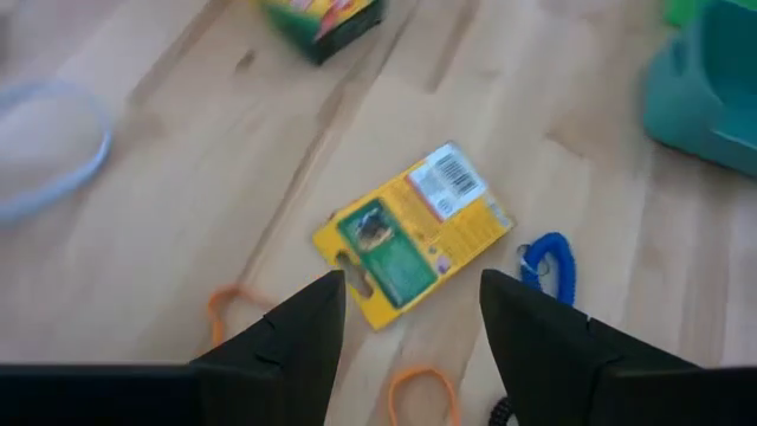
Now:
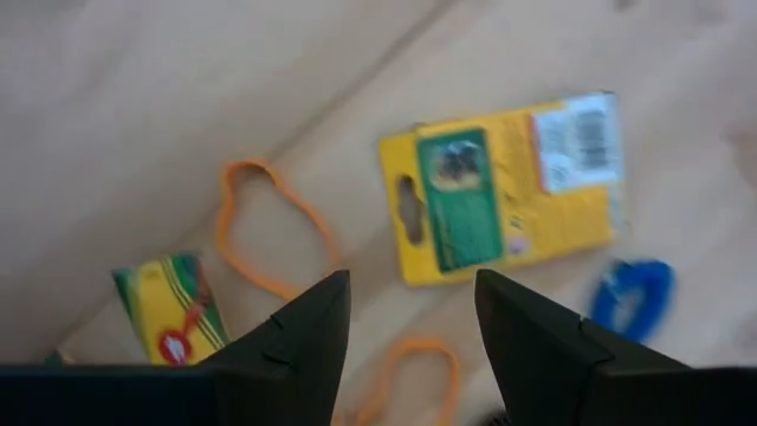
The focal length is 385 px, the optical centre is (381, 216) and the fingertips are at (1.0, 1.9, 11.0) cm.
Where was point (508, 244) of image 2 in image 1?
[435, 267]
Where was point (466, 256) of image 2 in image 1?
[410, 288]
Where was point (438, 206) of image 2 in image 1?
[372, 262]
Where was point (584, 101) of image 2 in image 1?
[436, 152]
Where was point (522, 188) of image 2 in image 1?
[424, 224]
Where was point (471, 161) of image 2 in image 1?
[379, 221]
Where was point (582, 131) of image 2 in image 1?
[445, 171]
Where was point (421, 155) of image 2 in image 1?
[345, 232]
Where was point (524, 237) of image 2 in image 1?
[443, 257]
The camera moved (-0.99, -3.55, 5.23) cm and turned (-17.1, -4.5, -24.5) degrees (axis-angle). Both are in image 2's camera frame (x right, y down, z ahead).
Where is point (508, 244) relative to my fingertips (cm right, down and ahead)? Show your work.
Match in image 1: (435, 267)
Lens distortion: small
With the camera's turn undone = (435, 267) rotated by (17.1, 4.5, 24.5) degrees = (463, 179)
Disparity in y = 179 - 244 = -65 px
Pixels from centre = 179 - 216 = -37 px
Depth = (focal length × move down - pixels from centre × move ahead) / disparity = (385 × (-3.55) - (-37) × 5.23) / (-65) = (-1366.75 - (-193.51)) / (-65) = -1173.24 / (-65) = 18.0 cm
Right of the camera = (x - centre x) × depth / focal length = (508 - 381) × 18.0 / 385 = 5.9 cm
Down from the camera = (y - centre y) × depth / focal length = (244 - 216) × 18.0 / 385 = 1.3 cm
From the fingertips = (right, down, depth) - fingertips = (5.9, 1.3, 18.0) - (1.0, 1.9, 11.0) = (4.9, -0.6, 7.0) cm
If I closed now, would that point be between the fingertips? no
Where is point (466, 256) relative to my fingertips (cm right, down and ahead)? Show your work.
Match in image 1: (410, 288)
Lens distortion: small
With the camera's turn undone = (410, 288) rotated by (17.1, 4.5, 24.5) degrees = (431, 188)
Disparity in y = 188 - 256 = -68 px
Pixels from centre = 188 - 216 = -28 px
Depth = (focal length × move down - pixels from centre × move ahead) / disparity = (385 × (-3.55) - (-28) × 5.23) / (-68) = (-1366.75 - (-146.44)) / (-68) = -1220.31 / (-68) = 17.9 cm
Right of the camera = (x - centre x) × depth / focal length = (466 - 381) × 17.9 / 385 = 4.0 cm
Down from the camera = (y - centre y) × depth / focal length = (256 - 216) × 17.9 / 385 = 1.9 cm
From the fingertips = (right, down, depth) - fingertips = (4.0, 1.9, 17.9) - (1.0, 1.9, 11.0) = (3.0, 0.0, 6.9) cm
If I closed now, would that point be between the fingertips? no
